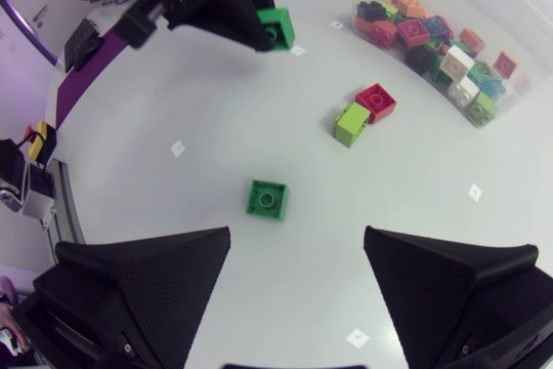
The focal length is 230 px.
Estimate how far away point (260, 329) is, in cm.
18.3
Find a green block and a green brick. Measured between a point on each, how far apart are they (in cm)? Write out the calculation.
Green block: at (269, 193), depth ~ 19.9 cm
Green brick: at (348, 122), depth ~ 20.7 cm
Offset across the image ~ 9.5 cm
Depth offset = 20.7 - 19.9 = 0.8 cm
Total distance = sqrt(offset across the image**2 + depth offset**2) = sqrt(9.5**2 + 0.8**2) = 9.5 cm
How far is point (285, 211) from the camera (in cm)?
20.9
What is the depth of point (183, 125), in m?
0.261
